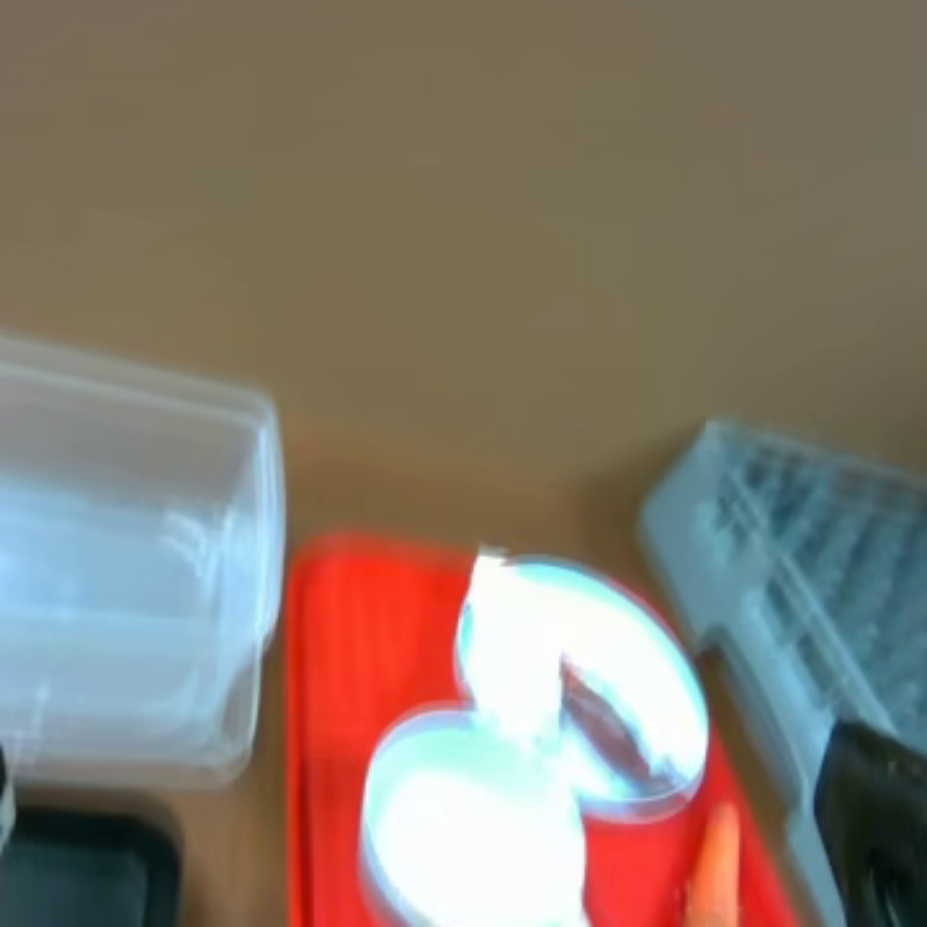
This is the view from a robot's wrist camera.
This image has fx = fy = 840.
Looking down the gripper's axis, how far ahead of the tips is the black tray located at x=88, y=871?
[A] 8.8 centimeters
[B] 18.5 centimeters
B

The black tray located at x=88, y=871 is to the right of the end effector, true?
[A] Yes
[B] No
B

